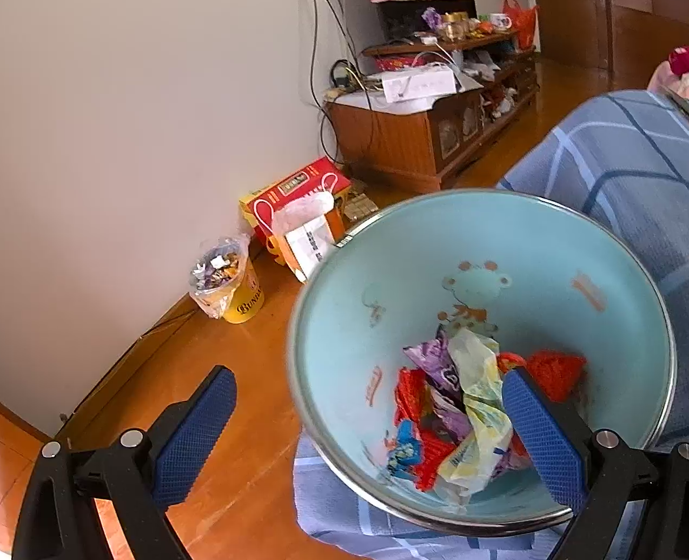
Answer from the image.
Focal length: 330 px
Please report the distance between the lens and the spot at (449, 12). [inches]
49.9 inches
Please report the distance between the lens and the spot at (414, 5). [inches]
44.0 inches
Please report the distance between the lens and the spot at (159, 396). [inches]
37.1 inches
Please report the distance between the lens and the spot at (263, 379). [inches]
35.4 inches
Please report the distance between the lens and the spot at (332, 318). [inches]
8.7 inches
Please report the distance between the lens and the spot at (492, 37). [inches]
42.9 inches
